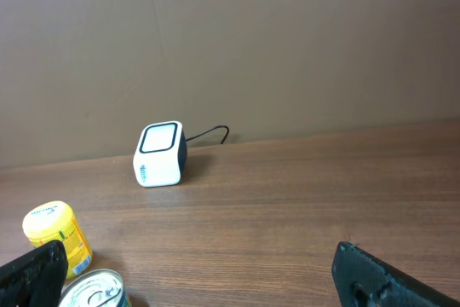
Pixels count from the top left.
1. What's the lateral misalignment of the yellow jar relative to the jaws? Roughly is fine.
182 mm left
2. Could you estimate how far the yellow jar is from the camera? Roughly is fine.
about 331 mm
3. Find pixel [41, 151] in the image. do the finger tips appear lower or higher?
lower
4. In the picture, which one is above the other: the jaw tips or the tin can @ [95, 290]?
the jaw tips
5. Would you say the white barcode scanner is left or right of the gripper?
left
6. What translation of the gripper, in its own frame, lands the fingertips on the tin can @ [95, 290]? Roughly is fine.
113 mm left, 185 mm down and 134 mm forward
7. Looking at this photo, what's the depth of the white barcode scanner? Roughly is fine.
about 526 mm
